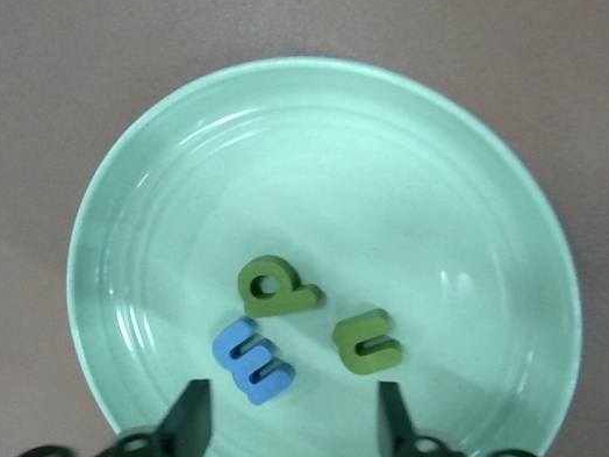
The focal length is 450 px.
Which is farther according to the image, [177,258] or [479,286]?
[177,258]

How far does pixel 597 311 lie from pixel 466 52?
0.11 meters

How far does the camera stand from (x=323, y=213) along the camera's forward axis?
18.2cm

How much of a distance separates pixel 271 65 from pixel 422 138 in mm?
59

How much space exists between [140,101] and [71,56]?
3.7 centimetres

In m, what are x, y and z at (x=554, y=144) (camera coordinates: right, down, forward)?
(0.091, -0.031, 0.162)

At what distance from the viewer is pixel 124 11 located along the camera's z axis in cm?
19.1

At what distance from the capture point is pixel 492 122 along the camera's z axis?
16.5 centimetres

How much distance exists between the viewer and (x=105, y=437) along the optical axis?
235 mm

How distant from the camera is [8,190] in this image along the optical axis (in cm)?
22.0

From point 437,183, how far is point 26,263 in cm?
19.9

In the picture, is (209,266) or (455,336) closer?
(455,336)

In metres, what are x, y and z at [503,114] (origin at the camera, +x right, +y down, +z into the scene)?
(0.073, -0.042, 0.164)

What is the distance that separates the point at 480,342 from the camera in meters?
0.17

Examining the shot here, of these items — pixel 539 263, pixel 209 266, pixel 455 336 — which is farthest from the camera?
pixel 209 266

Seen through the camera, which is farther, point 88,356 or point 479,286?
point 88,356

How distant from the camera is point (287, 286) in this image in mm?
185

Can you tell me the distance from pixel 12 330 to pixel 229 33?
0.612 ft

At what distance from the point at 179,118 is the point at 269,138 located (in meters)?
0.03

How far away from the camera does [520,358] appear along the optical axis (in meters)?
0.17

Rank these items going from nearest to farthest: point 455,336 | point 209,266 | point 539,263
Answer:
point 539,263 → point 455,336 → point 209,266

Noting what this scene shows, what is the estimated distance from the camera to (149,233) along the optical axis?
195mm

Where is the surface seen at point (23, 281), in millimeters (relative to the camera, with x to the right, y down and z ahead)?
(-140, 27, 228)
